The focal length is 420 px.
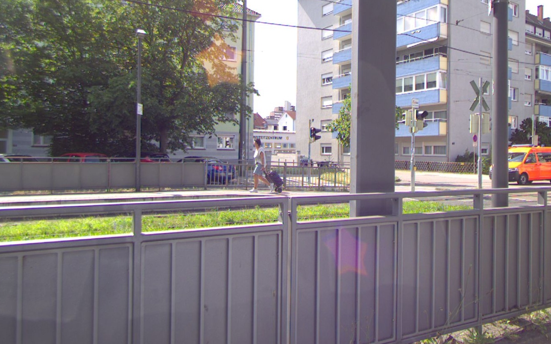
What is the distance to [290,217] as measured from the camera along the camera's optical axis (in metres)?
9.28

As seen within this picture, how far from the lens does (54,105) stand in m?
23.6

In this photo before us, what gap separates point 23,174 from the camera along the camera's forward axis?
38.2ft

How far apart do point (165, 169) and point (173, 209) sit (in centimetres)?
290

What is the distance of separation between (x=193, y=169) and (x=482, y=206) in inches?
336

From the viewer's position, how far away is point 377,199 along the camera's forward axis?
12920 millimetres

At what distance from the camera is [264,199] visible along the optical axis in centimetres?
1191

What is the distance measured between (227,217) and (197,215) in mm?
680

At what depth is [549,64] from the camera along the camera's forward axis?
4555 cm

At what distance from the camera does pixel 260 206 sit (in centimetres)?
1070

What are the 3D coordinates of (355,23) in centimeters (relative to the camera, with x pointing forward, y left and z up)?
(247, -48, 86)

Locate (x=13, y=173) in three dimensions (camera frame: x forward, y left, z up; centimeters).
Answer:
(1154, 691, -1)

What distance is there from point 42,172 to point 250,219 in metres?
6.51

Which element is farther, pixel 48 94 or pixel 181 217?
pixel 48 94

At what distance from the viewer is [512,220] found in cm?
885

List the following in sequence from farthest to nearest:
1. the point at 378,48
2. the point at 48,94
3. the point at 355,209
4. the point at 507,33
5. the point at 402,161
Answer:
the point at 402,161 → the point at 48,94 → the point at 355,209 → the point at 507,33 → the point at 378,48

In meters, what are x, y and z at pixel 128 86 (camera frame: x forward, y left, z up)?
(19.64, 6.75, 3.82)

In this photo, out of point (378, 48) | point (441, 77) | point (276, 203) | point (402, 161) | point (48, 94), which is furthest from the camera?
point (402, 161)

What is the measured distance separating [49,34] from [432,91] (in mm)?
28242

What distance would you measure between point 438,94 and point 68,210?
105ft

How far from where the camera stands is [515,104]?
4085cm

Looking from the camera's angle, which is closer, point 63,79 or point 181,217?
point 181,217
